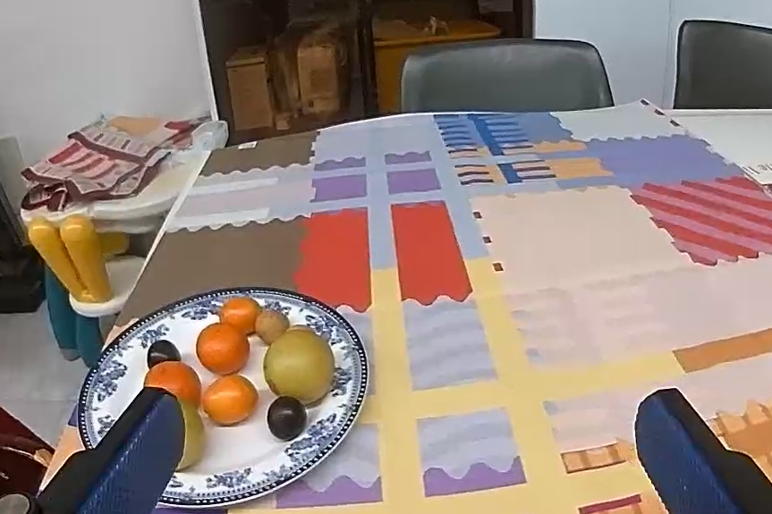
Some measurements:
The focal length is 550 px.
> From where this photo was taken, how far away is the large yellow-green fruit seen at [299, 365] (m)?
Around 0.341 m
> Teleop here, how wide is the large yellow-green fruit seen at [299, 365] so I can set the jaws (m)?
Around 0.046 m
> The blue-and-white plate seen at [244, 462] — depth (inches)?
Around 12.2 in
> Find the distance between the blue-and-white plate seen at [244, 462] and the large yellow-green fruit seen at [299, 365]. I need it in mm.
Around 73 mm
